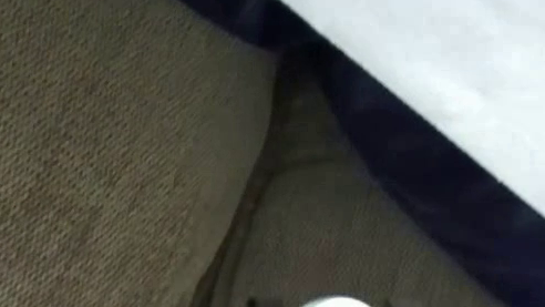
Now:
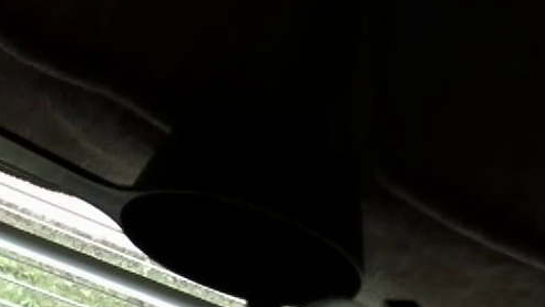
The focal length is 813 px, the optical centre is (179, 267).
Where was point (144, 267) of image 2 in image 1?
out of view
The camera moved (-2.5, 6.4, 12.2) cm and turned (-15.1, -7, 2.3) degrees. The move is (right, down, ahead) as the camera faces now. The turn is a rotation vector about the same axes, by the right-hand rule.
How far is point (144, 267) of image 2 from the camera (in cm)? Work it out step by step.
In image 1: out of view, so can't triangulate
Depth ≈ 62.2 cm
